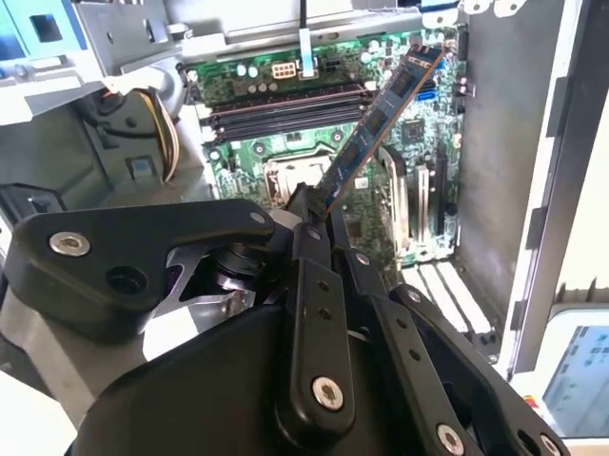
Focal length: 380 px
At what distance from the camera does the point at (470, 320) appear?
35.3 centimeters
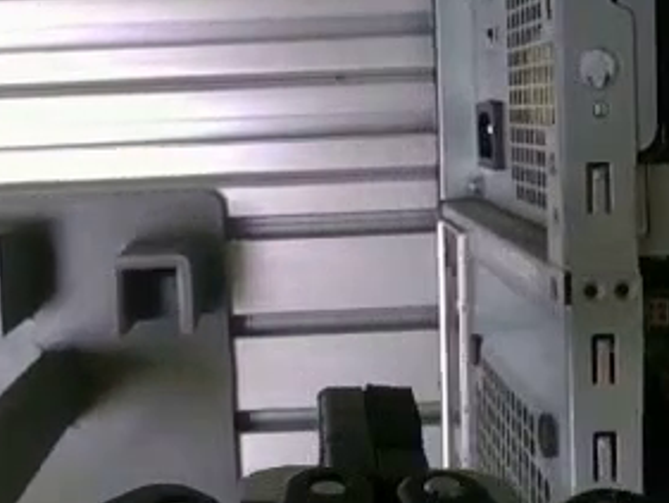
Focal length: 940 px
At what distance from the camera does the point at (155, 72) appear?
36.8 centimeters
